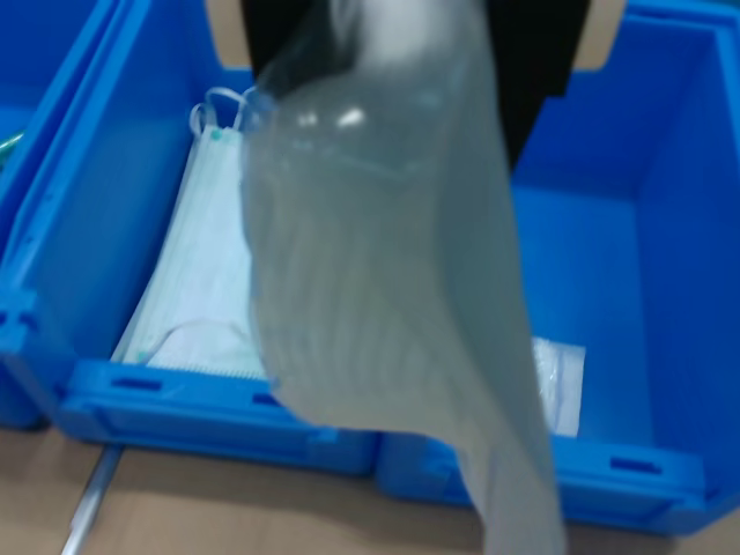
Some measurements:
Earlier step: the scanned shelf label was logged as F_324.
Prompt: Give an estimate of the distance between point <146, 271> and the bin located at <648, 231>. Give it in millimetres. A rough figure will do.
Response: 287 mm or so.

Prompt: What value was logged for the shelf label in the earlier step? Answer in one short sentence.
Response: The shelf label was logged as F_324.

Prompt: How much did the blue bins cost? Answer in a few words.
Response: Can't tell from the photo.

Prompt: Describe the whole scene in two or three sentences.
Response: Blue plastic bins stand side by side on a light brown surface. One holds pale face masks with ear loops, and the one to its right has a small clear and white packet in it. A blurry, translucent plastic-like item hangs from the gripper in front of them.

Prompt: Looking at this photo, what's the depth of point <17, 505>, in millimetres? A rough figure will do.
Response: Estimated at 326 mm.

Prompt: Find the depth of point <204, 376>. Give it in millimetres. A rough figure will do.
Response: The camera is 307 mm from point <204, 376>.

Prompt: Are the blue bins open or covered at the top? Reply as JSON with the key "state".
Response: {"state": "open"}

Prompt: Seen from the camera, which is farther off, point <172, 399> or the bin located at <648, 231>?
Response: I'd go with the bin located at <648, 231>.

